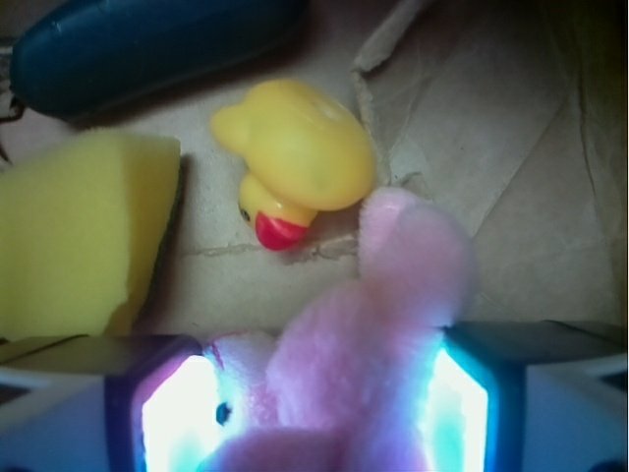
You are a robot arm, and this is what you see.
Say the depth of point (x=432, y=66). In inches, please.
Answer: Roughly 3.7 in.
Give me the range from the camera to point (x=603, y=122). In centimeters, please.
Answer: Maybe 8.8 cm.
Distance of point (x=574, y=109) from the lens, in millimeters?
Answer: Looks like 90 mm.
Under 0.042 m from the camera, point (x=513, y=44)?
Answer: No.
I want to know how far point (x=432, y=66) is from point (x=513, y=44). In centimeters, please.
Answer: Roughly 2.7 cm.
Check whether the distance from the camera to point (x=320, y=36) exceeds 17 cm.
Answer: No.
